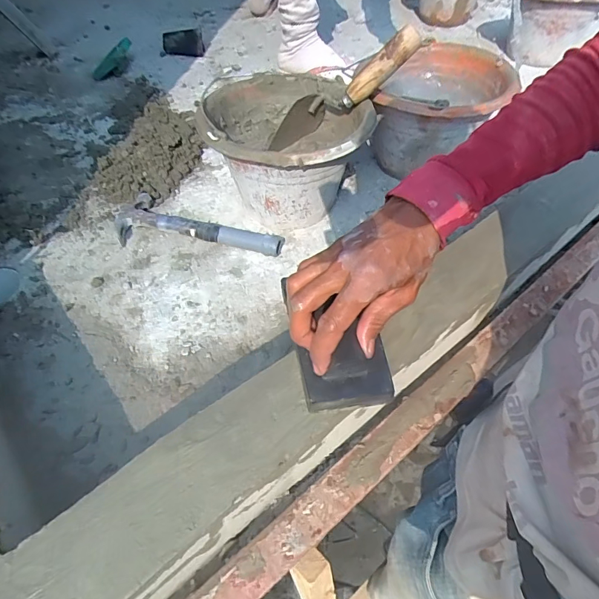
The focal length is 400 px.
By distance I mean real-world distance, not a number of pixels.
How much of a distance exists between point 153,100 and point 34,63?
0.46 m

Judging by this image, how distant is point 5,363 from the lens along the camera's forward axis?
48.2 centimetres

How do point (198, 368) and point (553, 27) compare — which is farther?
point (553, 27)

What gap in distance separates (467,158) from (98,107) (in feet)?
3.01

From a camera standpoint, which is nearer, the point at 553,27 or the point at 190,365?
the point at 190,365

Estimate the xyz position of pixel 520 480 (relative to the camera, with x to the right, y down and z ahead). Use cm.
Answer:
(17.4, 14.2, 31.7)

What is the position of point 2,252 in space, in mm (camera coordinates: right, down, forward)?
(-454, -73, 614)

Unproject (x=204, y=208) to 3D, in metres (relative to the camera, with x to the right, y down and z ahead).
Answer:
(-0.165, -0.158, 0.697)

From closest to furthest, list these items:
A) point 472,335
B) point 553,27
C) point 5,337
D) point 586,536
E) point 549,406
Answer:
point 586,536 → point 549,406 → point 472,335 → point 5,337 → point 553,27

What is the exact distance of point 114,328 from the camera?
0.53 metres

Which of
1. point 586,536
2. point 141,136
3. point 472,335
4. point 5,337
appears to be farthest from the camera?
point 141,136

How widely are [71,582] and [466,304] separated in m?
0.40

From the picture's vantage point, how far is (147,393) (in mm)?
467

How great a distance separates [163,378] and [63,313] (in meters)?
0.18

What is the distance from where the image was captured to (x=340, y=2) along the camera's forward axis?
4.952 ft

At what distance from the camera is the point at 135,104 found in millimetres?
915

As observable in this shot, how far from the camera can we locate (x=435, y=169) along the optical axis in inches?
13.38

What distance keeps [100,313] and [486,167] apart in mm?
489

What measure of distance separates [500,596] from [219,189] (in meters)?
0.68

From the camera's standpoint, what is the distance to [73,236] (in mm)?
645

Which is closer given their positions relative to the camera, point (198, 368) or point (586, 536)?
point (586, 536)

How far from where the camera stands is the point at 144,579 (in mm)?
258

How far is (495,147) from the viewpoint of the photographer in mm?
335
